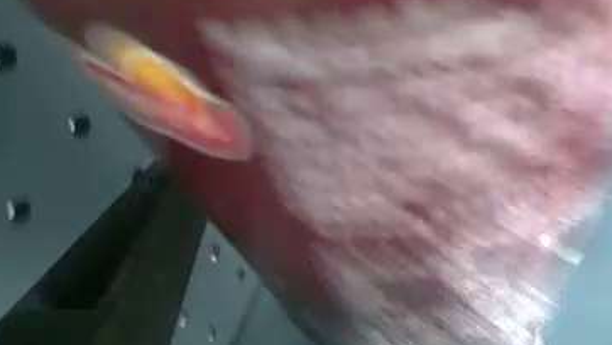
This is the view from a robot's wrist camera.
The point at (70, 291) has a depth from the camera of 87 millimeters.
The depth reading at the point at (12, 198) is 132 millimeters.
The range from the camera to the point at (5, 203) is 131 millimeters.
